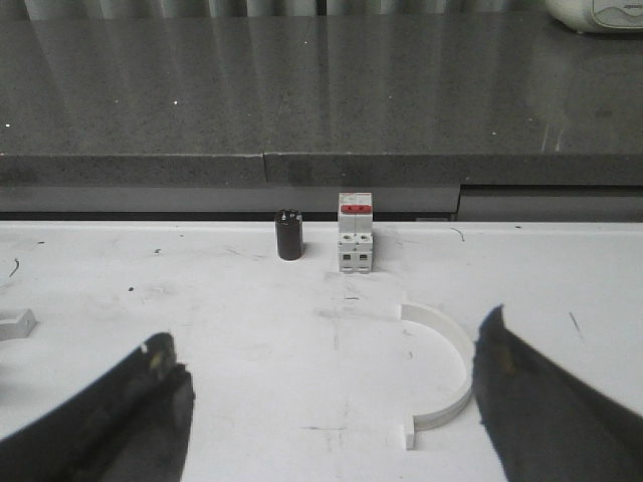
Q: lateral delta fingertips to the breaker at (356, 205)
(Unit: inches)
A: right 1.3 in
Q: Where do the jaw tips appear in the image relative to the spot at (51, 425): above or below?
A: above
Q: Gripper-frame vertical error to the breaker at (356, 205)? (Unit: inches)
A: down 3.3 in
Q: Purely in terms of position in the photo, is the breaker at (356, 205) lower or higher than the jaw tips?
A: higher
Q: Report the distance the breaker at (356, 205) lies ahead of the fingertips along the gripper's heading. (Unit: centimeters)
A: about 38.8 cm
